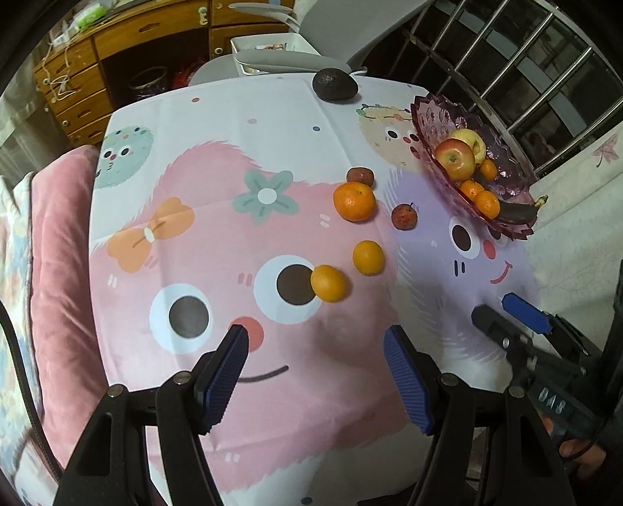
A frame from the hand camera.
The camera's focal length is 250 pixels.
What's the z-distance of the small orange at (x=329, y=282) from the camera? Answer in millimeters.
223 mm.
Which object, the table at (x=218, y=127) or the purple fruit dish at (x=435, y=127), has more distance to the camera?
The purple fruit dish.
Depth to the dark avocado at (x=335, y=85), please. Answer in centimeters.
31.6 cm.
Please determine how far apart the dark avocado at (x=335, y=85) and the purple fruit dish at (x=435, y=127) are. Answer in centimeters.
18.3 cm.
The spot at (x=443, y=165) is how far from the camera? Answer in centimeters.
31.0 cm.
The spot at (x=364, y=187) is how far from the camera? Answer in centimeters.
25.7 cm.
